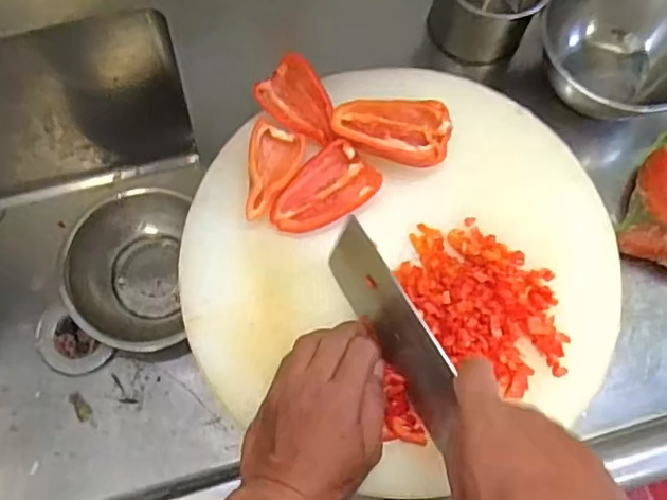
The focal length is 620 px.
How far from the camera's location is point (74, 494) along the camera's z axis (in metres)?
0.828

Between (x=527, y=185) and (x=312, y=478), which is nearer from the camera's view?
(x=312, y=478)

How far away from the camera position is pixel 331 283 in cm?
50.8

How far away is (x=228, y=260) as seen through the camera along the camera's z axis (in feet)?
1.684

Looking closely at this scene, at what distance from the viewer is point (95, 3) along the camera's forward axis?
70.4cm

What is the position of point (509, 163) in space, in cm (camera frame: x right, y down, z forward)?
(15.3, -7.5, 53.9)

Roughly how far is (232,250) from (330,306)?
9.4 cm

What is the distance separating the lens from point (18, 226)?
2.989 feet

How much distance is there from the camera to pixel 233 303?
0.501 meters

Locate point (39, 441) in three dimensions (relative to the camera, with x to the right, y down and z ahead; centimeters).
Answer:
(-39.9, 25.9, 84.3)

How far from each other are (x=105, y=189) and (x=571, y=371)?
757mm

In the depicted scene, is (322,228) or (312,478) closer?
(312,478)

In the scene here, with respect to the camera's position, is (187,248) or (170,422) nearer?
(187,248)

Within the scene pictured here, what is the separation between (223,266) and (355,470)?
19.4 centimetres

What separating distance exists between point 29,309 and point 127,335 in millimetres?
148

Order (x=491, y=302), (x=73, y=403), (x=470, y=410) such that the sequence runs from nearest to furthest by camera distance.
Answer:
(x=470, y=410), (x=491, y=302), (x=73, y=403)

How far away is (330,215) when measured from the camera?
0.526 metres

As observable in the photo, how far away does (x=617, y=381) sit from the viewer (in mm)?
569

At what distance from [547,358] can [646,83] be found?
1.083 ft

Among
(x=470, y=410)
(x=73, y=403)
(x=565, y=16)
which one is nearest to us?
(x=470, y=410)

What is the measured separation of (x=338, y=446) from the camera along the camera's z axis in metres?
0.415

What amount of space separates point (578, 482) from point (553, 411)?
0.153 m

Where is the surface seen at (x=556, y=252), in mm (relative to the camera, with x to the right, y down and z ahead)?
(186, 2, 520)
